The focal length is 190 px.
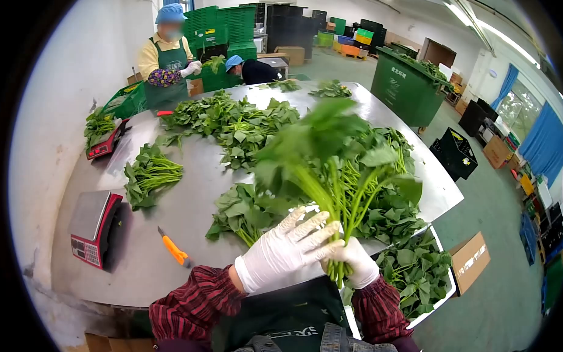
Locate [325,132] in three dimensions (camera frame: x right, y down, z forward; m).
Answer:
(0.075, -0.077, 0.313)

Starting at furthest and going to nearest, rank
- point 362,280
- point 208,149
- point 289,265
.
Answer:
point 208,149 > point 362,280 > point 289,265

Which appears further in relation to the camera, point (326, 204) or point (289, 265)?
point (326, 204)

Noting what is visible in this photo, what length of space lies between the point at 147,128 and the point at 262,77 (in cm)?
141.8

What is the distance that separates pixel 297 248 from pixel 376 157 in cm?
23.6

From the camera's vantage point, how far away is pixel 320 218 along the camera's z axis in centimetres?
25.5

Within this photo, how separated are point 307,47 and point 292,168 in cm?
437.3

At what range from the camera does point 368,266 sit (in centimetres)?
28.2

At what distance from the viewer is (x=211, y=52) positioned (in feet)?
6.532

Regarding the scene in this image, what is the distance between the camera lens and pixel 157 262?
0.525 metres

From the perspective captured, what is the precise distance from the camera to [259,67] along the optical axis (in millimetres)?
1877

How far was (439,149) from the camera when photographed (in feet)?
6.373

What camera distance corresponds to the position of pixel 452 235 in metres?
1.346

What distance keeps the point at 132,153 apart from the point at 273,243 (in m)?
1.113

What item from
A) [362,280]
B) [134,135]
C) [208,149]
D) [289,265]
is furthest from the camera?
[134,135]

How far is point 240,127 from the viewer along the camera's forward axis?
30.17 inches

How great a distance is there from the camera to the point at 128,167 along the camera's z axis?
53.9 cm

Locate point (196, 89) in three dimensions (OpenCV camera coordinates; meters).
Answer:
(-1.160, -1.172, 2.148)

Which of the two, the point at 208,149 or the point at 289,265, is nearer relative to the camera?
the point at 289,265

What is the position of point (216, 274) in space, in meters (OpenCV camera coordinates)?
(-0.110, 0.160, 0.264)

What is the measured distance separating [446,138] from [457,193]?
1.683 m

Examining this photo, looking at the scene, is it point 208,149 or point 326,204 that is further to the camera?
point 208,149

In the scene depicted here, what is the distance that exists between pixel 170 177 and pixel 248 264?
58.0 cm
